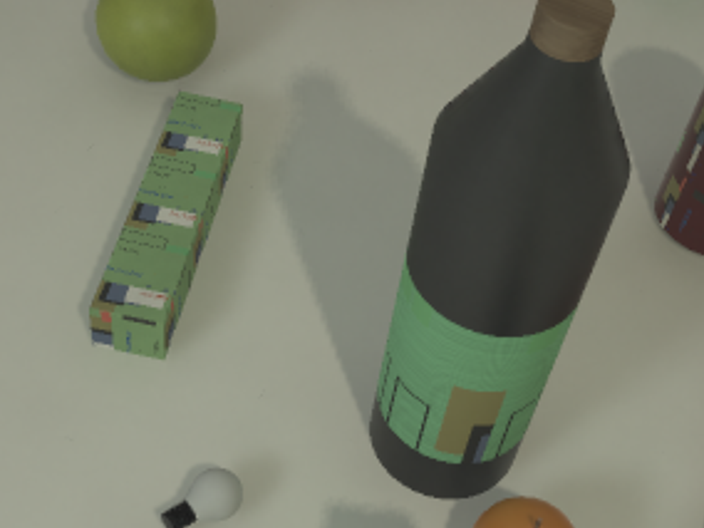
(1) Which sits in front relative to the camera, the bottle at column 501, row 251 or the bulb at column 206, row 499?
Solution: bottle
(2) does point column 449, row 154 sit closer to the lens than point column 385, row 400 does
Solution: Yep.
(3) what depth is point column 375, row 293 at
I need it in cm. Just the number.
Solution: 75.7
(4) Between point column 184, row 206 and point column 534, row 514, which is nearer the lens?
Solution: point column 534, row 514
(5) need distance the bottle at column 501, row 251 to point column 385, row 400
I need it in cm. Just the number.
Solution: 16.5
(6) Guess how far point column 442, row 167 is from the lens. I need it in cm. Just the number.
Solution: 50.4
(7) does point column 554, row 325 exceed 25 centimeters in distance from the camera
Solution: Yep.
